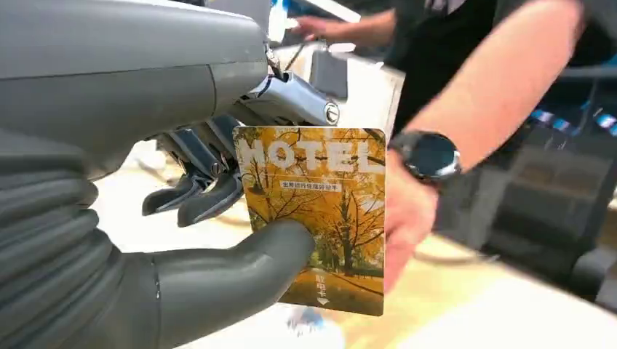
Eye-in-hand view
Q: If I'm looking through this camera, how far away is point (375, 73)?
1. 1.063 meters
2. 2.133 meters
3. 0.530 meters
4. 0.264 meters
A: 3. 0.530 meters
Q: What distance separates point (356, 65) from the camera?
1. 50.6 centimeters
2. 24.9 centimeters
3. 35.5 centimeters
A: 1. 50.6 centimeters
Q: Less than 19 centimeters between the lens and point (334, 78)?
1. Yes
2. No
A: 2. No
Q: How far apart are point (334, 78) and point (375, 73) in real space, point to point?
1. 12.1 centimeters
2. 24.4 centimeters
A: 1. 12.1 centimeters
